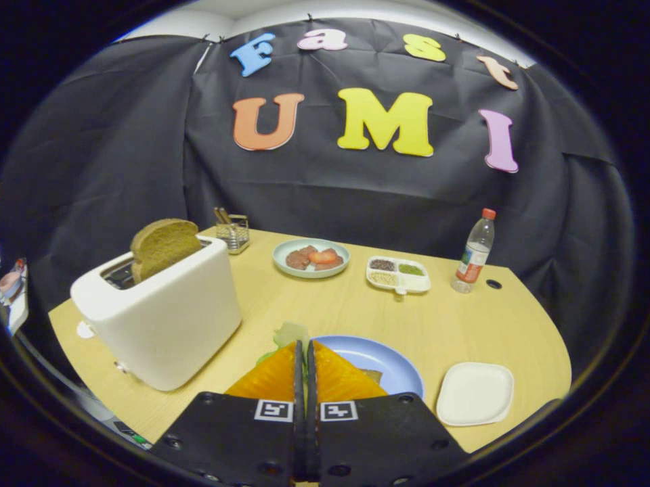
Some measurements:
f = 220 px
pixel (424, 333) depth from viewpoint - 337 millimetres
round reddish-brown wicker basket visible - no
